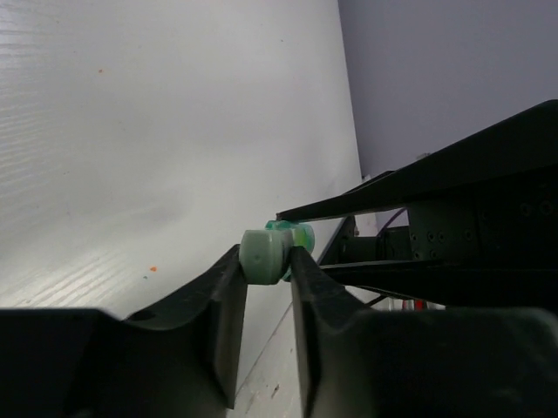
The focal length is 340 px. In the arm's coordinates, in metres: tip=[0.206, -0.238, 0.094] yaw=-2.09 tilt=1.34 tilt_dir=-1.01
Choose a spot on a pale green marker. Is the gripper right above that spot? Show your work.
Pale green marker: at (264, 247)
Where the gripper would land: (125, 254)
Gap right in the picture ~ -0.022 m, ignoring height (the point only appears right of the landing spot because of the viewpoint)
Gap up in the picture ~ 0.000 m
Picture right, in the arm's axes = (cos(yaw), sin(yaw)) = (cos(-2.09), sin(-2.09)) = (-0.496, -0.868)
Picture up, in the arm's axes = (-sin(yaw), cos(yaw)) = (0.868, -0.496)
Move = gap right * picture right + gap up * picture up = -0.022 * (-0.496, -0.868) + 0.000 * (0.868, -0.496) = (0.011, 0.019) m
New position = tip + move = (0.206, -0.238) + (0.011, 0.019) = (0.217, -0.219) m
Length of the move = sqrt(0.011**2 + 0.019**2) = 0.022 m
Lined up (within 0.02 m)? 0.022 >= 0.02, so no
